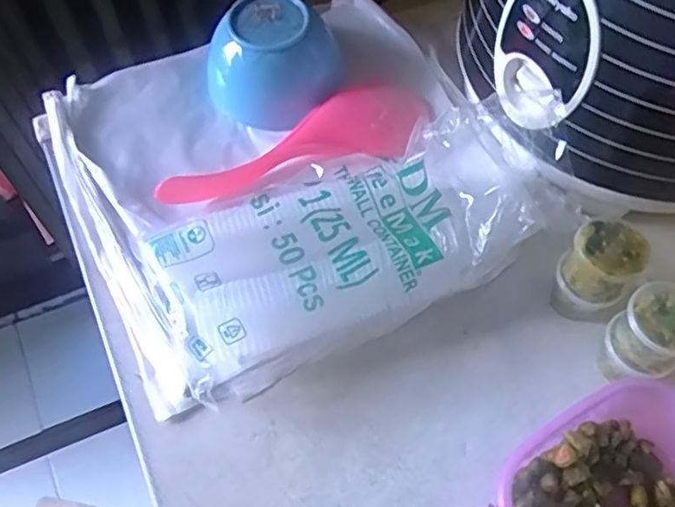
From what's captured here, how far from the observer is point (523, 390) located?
1.187 feet

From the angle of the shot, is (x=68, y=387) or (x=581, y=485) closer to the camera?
(x=581, y=485)

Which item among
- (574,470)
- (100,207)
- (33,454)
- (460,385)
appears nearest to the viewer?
(574,470)

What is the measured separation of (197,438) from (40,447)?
104.0 centimetres

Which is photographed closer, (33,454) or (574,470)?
(574,470)

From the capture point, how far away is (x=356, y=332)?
1.239 ft

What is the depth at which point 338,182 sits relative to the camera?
383mm

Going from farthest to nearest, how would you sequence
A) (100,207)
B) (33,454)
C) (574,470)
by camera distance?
(33,454), (100,207), (574,470)

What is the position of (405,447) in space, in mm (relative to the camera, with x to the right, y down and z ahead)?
(38, 109, 345)

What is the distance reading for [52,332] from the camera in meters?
1.397

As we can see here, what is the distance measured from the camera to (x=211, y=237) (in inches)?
14.28

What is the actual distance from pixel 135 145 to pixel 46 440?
999 millimetres

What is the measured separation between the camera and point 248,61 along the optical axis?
0.438m

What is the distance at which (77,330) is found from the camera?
139.1 cm

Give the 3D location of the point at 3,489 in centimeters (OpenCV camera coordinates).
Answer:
(-63.3, 44.7, 117.5)

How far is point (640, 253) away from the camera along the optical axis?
0.338 meters

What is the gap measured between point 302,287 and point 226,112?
18.3 centimetres

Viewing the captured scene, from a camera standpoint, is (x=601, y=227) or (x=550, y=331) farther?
(x=550, y=331)

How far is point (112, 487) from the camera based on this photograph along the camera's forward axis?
1190 millimetres

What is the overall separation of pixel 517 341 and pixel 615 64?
16.6cm

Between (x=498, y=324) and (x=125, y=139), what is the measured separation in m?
0.284

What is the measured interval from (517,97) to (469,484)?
0.228m

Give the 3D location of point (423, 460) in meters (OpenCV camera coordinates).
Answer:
(0.048, 0.116, 0.342)
